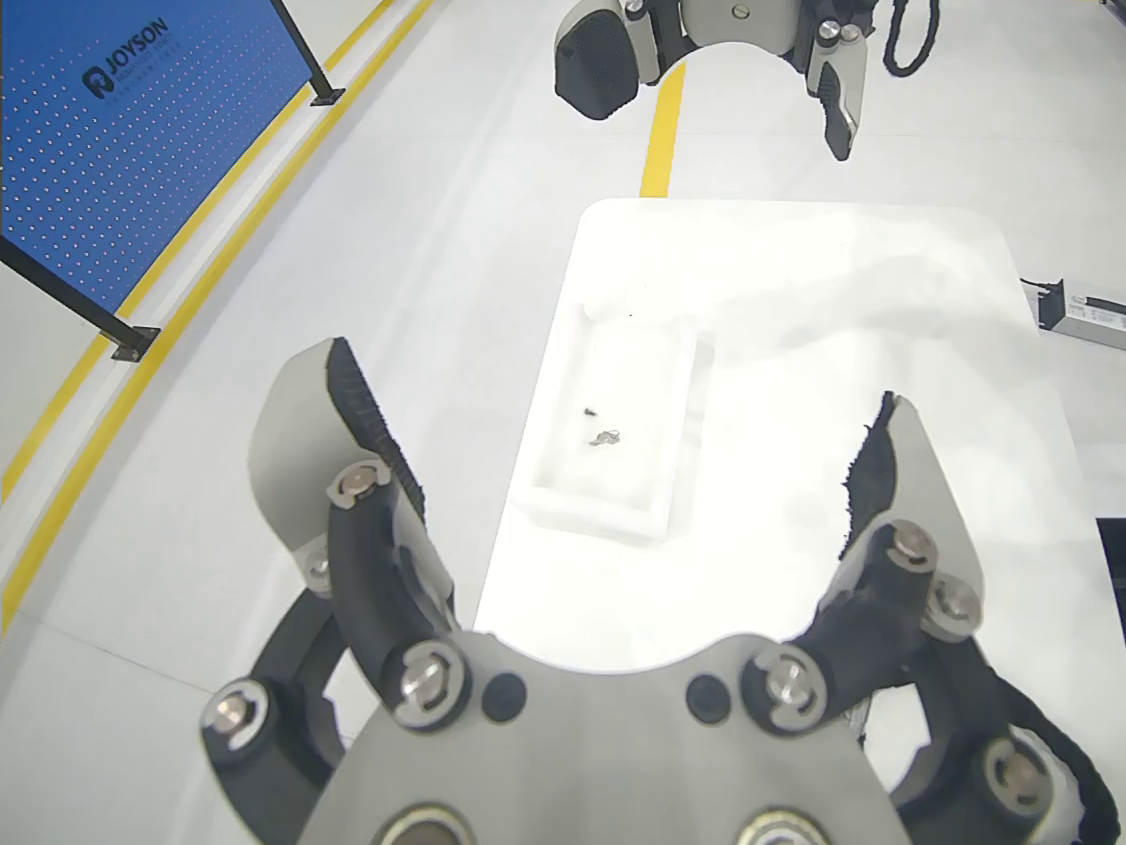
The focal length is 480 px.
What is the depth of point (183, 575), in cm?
115.0
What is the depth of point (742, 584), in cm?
45.4
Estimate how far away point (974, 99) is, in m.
1.79
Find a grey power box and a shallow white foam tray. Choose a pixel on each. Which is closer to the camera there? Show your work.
Grey power box: at (1082, 310), depth: about 118.9 cm
Shallow white foam tray: at (624, 373), depth: about 57.4 cm
Compare the depths: 57.4 < 118.9
Answer: shallow white foam tray
